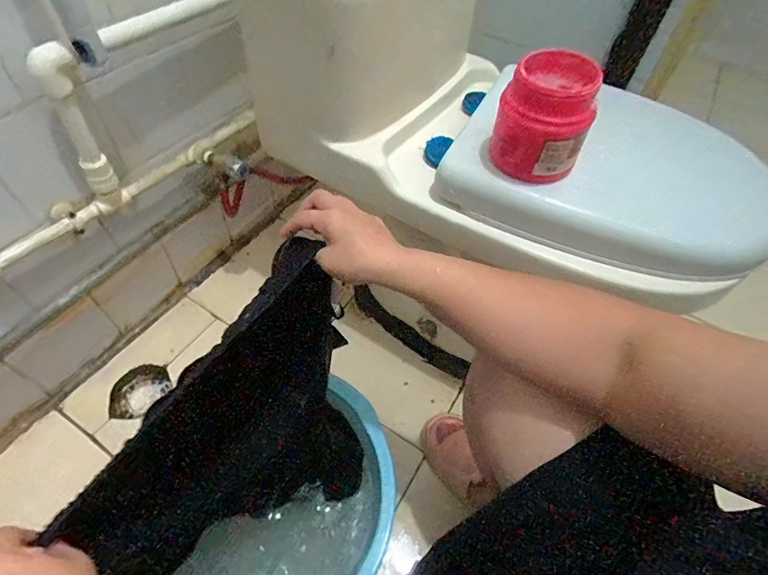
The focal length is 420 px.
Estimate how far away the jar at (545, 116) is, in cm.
47.5
